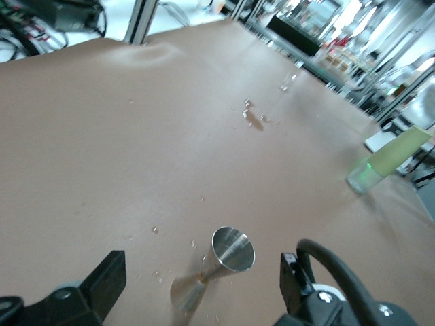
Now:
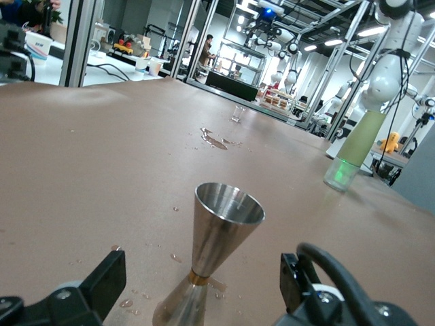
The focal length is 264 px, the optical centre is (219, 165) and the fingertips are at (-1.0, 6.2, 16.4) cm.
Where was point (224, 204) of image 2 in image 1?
[232, 243]
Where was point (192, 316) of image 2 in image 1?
[192, 300]
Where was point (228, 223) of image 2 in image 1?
[224, 267]
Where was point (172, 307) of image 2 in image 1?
[185, 287]
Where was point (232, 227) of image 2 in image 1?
[227, 270]
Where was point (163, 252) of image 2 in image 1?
[185, 236]
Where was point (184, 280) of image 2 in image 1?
[194, 275]
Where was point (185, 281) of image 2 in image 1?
[195, 276]
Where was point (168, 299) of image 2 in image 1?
[182, 279]
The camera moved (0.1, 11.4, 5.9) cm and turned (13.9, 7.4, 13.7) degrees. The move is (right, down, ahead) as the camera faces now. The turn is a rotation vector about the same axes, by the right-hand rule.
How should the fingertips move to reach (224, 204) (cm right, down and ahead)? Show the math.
In image 1: (232, 243)
Lens distortion: small
Without the rotation = (232, 243) rotated by (-13.9, -7.4, -13.7) degrees = (226, 317)
Parallax in y = 317 − 204 = 113 px
Pixels from centre = 317 − 165 = 152 px
Depth = (focal length × move down − pixels from centre × move ahead) / parallax = (264 × 11.4 − 152 × 5.9) / 113 = (3009.6 − 896.8) / 113 = 2112.8 / 113 = 18.7 cm
Right of the camera = (x − centre x) × depth / focal length = (224 − 219) × 18.7 / 264 = 0.4 cm
Down from the camera = (y − centre y) × depth / focal length = (204 − 165) × 18.7 / 264 = 2.8 cm
From the fingertips = (right, down, depth) − fingertips = (0.4, 2.8, 18.7) − (-1.0, 6.2, 16.4) = (1.4, -3.4, 2.3) cm
Between the fingers? no
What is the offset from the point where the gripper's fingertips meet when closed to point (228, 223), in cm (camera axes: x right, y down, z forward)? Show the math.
In image 1: (224, 267)
Lens distortion: small
Without the rotation = (224, 267) rotated by (-13.9, -7.4, -13.7) degrees = (224, 349)
Parallax in y = 349 − 223 = 126 px
Pixels from centre = 349 − 165 = 184 px
Depth = (focal length × move down − pixels from centre × move ahead) / parallax = (264 × 11.4 − 184 × 5.9) / 126 = (3009.6 − 1085.6) / 126 = 1924 / 126 = 15.3 cm
Right of the camera = (x − centre x) × depth / focal length = (228 − 219) × 15.3 / 264 = 0.5 cm
Down from the camera = (y − centre y) × depth / focal length = (223 − 165) × 15.3 / 264 = 3.4 cm
From the fingertips = (right, down, depth) − fingertips = (0.5, 3.4, 15.3) − (-1.0, 6.2, 16.4) = (1.5, -2.8, -1.1) cm
Between the fingers? no
